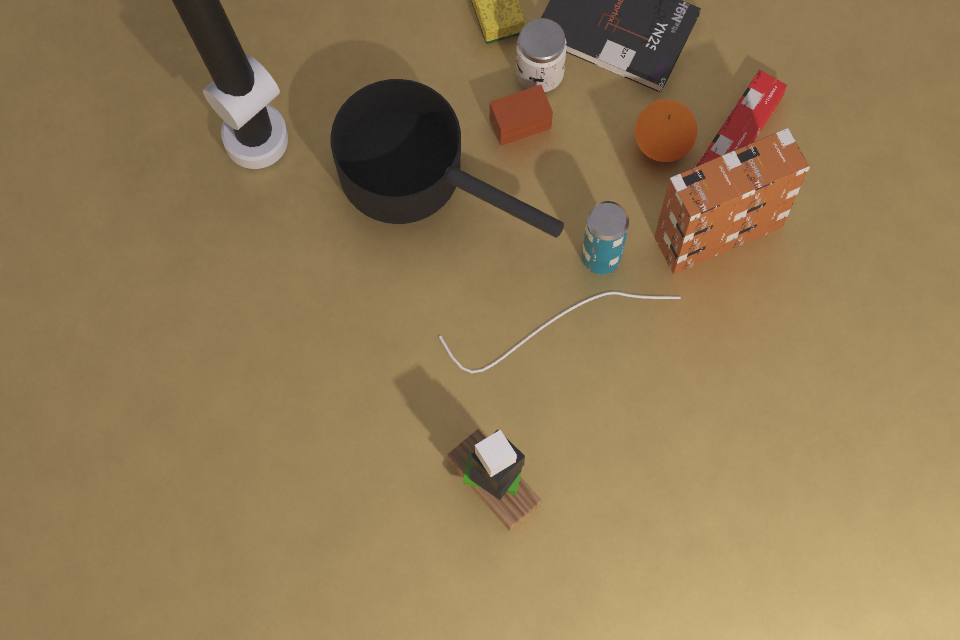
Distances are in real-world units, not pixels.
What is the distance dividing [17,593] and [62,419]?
227 millimetres

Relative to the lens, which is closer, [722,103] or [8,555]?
[8,555]

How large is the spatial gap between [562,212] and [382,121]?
27.7 cm

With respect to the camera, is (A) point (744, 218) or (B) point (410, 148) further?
(B) point (410, 148)

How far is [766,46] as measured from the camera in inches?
92.75

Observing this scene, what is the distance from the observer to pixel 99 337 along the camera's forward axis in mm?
2227

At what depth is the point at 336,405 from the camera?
2197mm

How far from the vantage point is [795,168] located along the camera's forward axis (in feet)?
6.816

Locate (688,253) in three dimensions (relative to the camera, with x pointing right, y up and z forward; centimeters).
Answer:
(26.8, 8.6, 219.1)

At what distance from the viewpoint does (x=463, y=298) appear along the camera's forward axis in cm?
224.2

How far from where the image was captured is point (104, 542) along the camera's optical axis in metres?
2.142

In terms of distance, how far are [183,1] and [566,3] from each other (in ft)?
1.987

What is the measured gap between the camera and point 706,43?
2.358 meters

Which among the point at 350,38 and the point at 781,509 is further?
the point at 350,38

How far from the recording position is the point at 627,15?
2.349m

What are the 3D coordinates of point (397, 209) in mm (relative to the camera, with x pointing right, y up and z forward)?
(-108, 144, 2222)

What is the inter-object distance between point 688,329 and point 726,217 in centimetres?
18.0
